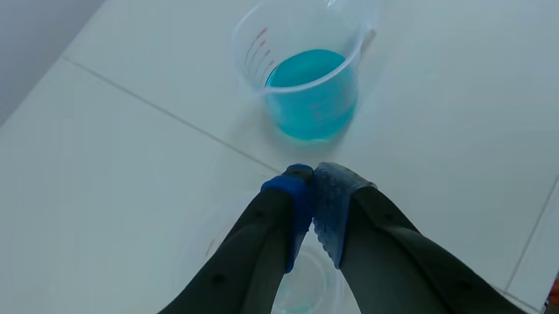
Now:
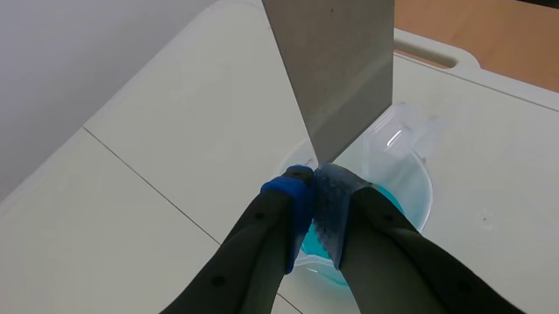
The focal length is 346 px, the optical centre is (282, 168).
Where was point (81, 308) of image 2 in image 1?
[76, 213]
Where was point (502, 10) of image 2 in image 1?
out of view
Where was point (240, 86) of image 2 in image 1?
[197, 2]
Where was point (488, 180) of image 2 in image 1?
[425, 44]
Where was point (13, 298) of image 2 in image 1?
[14, 218]
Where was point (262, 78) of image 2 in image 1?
out of view
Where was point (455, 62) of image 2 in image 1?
out of view
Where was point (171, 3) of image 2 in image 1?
out of view
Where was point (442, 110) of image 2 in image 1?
out of view
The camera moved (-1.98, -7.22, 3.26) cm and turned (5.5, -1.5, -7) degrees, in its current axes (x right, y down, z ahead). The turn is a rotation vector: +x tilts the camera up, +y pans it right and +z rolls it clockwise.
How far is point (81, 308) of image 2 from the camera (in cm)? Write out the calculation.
In image 1: (76, 213)
Lens distortion: small
Corrected for the turn = (76, 213) rotated by (-5.5, 1.5, 7) degrees = (79, 221)
Shift in y = 221 - 308 = -87 px
Pixels from centre = 221 - 168 = 53 px
Depth = (focal length * move down - pixels from centre * move ahead) / shift = (346 * (-7.22) - 53 * 3.26) / (-87) = (-2498.12 - 172.78) / (-87) = -2670.9 / (-87) = 30.7 cm
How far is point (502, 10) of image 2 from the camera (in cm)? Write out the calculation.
In image 1: out of view, so can't triangulate
Depth ~ 58.1 cm
